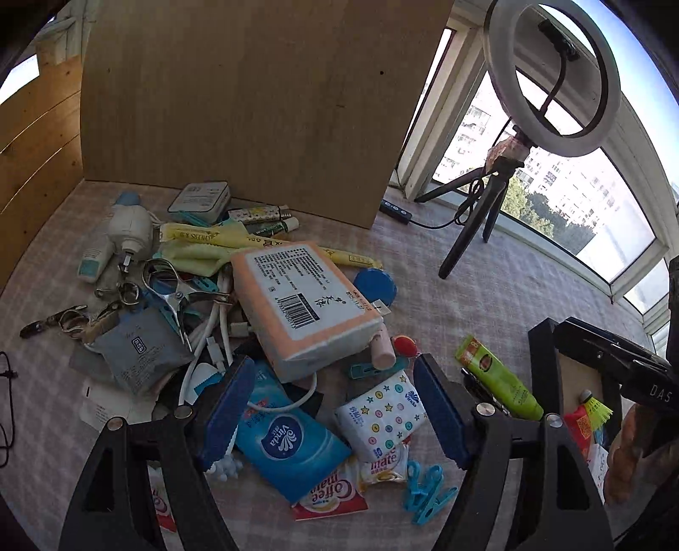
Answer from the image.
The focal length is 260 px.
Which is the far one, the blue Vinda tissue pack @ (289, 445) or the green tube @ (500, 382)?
The green tube.
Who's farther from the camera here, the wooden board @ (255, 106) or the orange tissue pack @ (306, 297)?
The wooden board.
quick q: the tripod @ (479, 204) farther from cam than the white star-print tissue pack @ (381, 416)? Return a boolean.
True
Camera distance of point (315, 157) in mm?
Approximately 287 mm.
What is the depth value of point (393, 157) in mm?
Approximately 281 mm.
